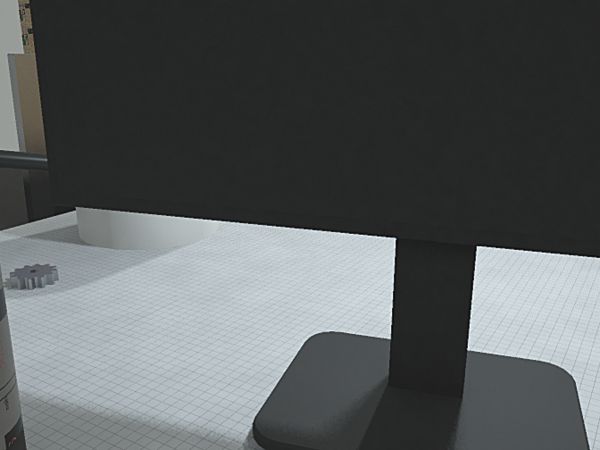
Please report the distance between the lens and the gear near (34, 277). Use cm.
Roughly 67.0 centimetres.
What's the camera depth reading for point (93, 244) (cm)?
Roughly 81.2 centimetres.
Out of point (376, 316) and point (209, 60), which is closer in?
Point (209, 60).
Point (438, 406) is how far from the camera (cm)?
Roughly 43.9 centimetres.
